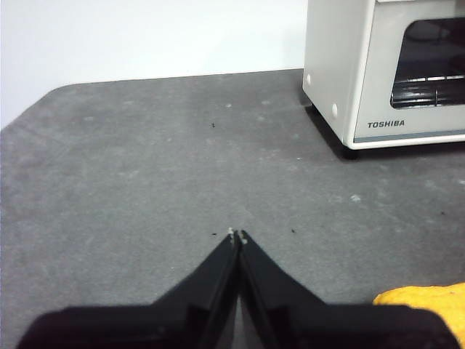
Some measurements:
### The oven at (385, 73) is on the left or the right of the end effector?
Right

### To point directly at the oven at (385, 73), which way does the arm need to shift in the wrist camera view, upward or downward?
Up

### How far forward of the tool tip is the oven at (385, 73), along the tool axis?
Around 240 millimeters

